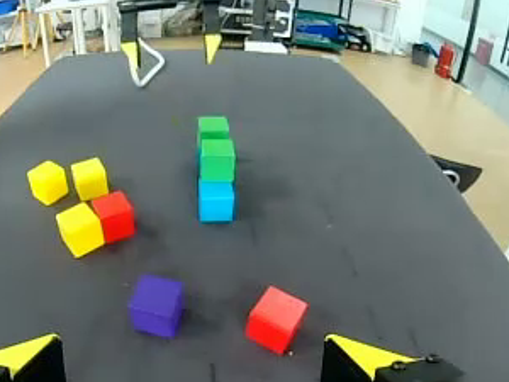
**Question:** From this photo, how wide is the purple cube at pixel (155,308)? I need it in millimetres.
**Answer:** 35 mm

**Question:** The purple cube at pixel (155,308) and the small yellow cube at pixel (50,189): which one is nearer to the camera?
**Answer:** the purple cube

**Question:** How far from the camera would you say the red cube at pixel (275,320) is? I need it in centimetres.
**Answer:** 22.0 cm

